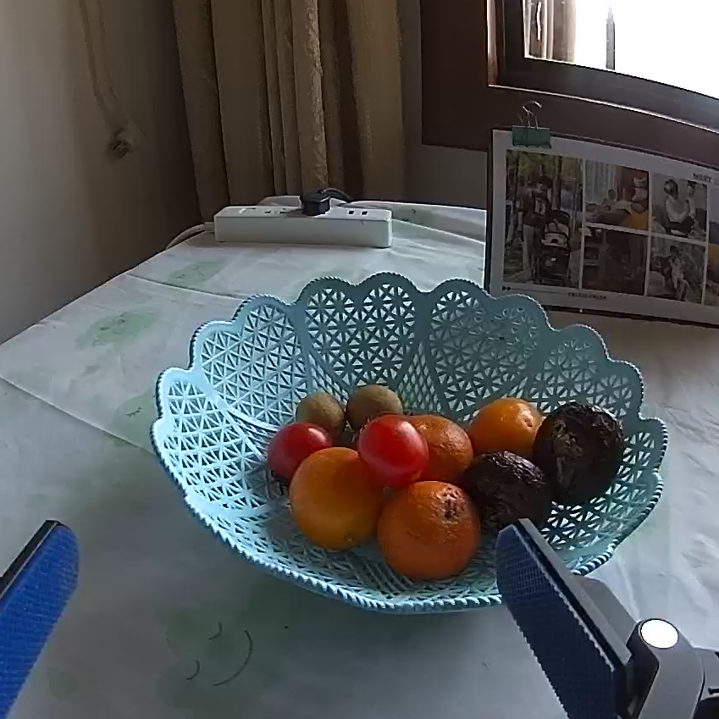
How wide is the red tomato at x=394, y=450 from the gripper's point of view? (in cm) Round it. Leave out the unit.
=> 2
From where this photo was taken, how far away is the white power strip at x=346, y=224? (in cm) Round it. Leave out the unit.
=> 50
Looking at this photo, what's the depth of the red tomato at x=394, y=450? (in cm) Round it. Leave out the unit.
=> 18
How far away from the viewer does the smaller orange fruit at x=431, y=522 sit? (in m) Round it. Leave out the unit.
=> 0.17
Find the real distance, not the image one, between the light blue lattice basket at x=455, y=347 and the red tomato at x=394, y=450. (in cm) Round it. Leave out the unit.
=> 13
